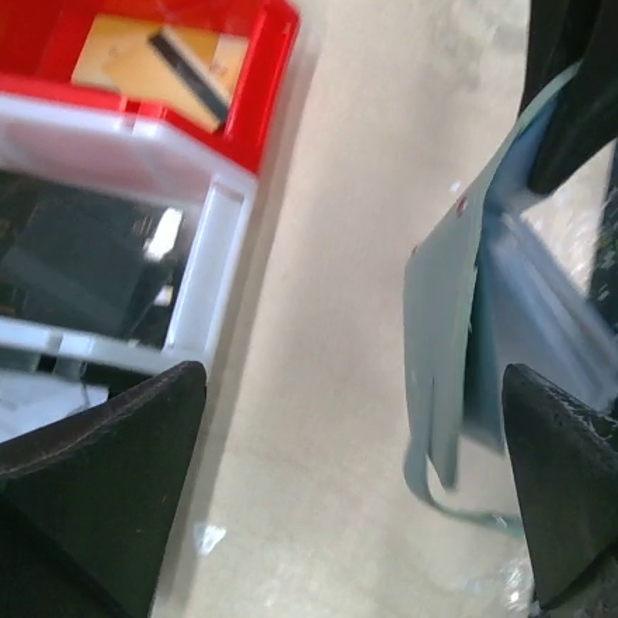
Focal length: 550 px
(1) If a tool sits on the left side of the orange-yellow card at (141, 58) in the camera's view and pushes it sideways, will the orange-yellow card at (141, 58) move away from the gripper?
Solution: no
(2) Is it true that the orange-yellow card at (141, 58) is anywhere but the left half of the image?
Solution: no
